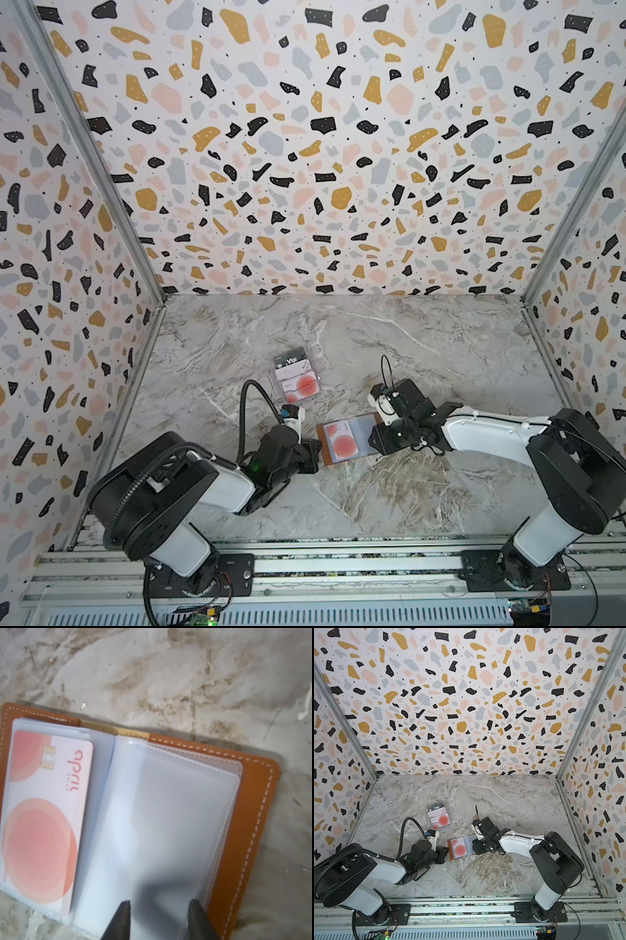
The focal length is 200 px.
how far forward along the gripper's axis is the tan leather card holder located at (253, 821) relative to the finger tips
About 0.4 inches along the axis.
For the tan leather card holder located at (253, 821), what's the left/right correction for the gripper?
From here, 1.6 inches to the right.
